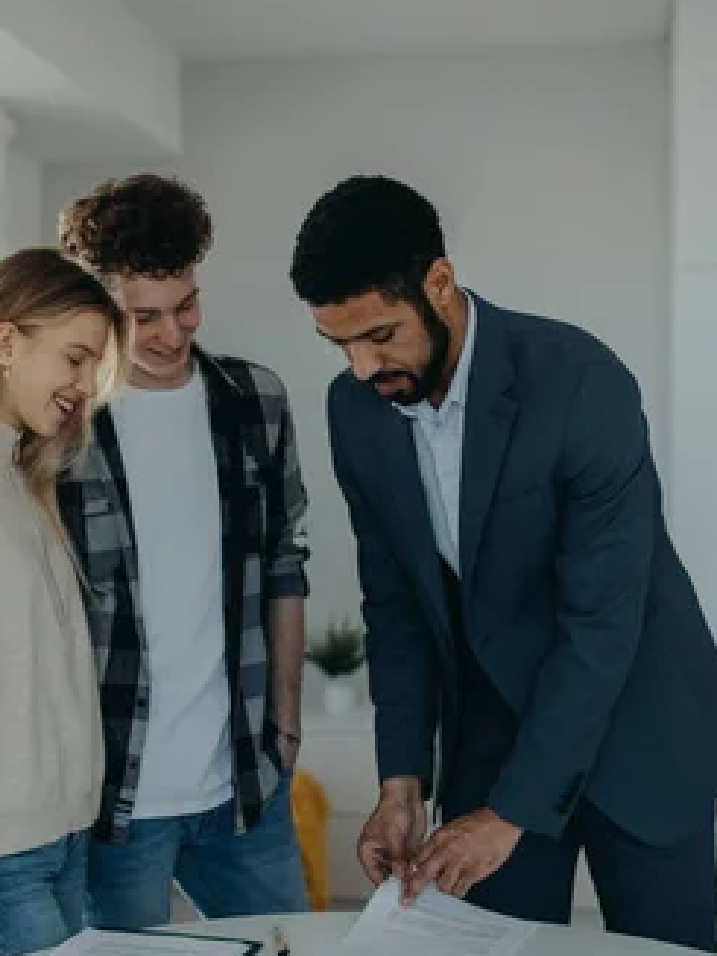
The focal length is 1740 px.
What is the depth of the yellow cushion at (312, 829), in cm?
430.9
